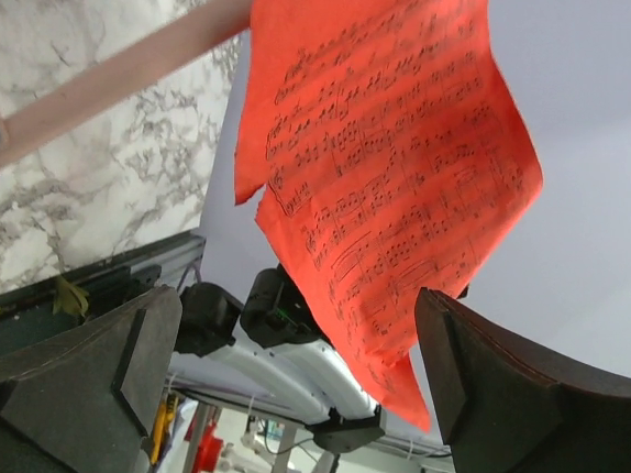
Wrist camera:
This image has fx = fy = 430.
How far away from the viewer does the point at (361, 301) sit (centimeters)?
Looks like 26.4 cm.
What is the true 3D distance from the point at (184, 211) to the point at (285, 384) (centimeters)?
Around 33.1 cm.
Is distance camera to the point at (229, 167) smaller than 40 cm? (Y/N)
N.
